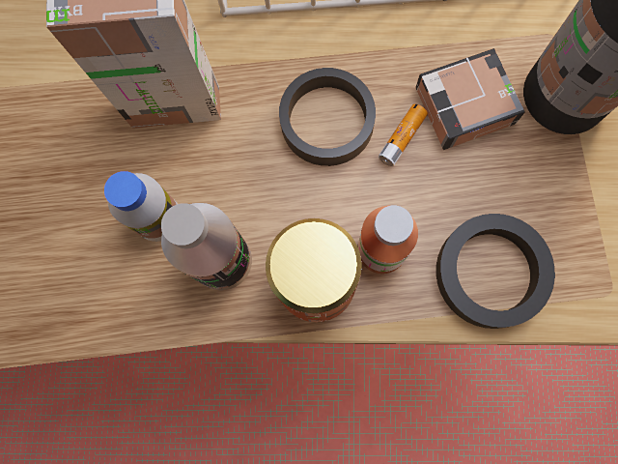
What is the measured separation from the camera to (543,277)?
0.510 meters

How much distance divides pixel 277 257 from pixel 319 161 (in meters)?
0.154

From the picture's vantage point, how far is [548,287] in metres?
0.508

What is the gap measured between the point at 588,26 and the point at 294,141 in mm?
269

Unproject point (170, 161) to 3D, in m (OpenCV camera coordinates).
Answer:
(-0.137, -0.070, 0.572)

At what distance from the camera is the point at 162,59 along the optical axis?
0.460 meters

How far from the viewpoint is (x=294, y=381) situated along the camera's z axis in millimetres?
1248

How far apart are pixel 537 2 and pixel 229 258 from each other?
0.435 metres

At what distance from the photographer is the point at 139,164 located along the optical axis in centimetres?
57.3

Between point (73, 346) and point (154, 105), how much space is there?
0.234m

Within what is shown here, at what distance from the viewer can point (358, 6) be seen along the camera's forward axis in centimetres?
60.0

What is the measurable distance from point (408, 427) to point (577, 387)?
0.385m

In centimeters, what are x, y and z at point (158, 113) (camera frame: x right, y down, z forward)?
(-14.4, -11.4, 55.4)

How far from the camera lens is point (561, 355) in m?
1.238

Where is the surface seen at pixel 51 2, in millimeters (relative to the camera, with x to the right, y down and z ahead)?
(-181, -162, 411)

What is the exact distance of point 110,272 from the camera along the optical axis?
1.804ft

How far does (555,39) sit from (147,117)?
1.269 feet

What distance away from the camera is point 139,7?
40.8cm
